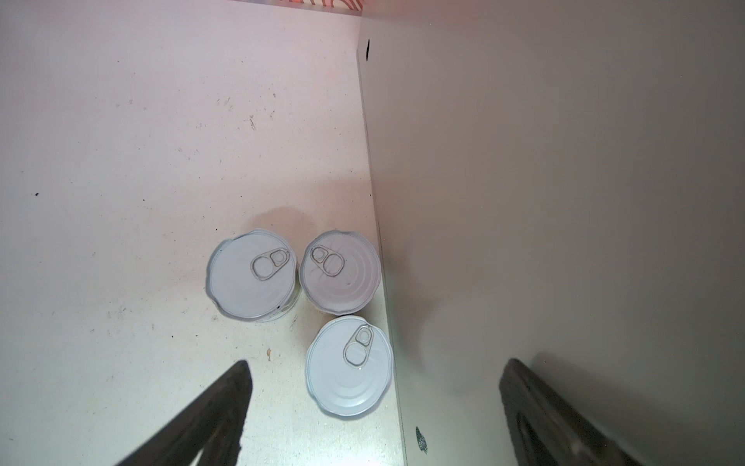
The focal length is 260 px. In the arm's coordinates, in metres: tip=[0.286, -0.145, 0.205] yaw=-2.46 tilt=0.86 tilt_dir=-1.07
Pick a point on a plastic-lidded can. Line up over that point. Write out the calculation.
Plastic-lidded can: at (252, 269)
Spot straight below the gripper: (338, 356)
Gap right in the picture ≈ -0.077 m
Gap up in the picture ≈ 0.066 m
Picture right, in the arm's axes = (cos(yaw), sin(yaw)) = (cos(-2.46), sin(-2.46)) = (-0.777, -0.630)
Picture up, in the arm's axes = (-sin(yaw), cos(yaw)) = (0.630, -0.777)
Move = gap right × picture right + gap up × picture up = -0.077 × (-0.777, -0.630) + 0.066 × (0.630, -0.777) = (0.101, -0.003) m
Goal = tip + move = (0.286, -0.145) + (0.101, -0.003) = (0.387, -0.148) m
Distance to move = √(0.101² + (-0.003)²) = 0.101 m
Lined up before the move (within 0.02 m)? 0.101 ≥ 0.02, so no
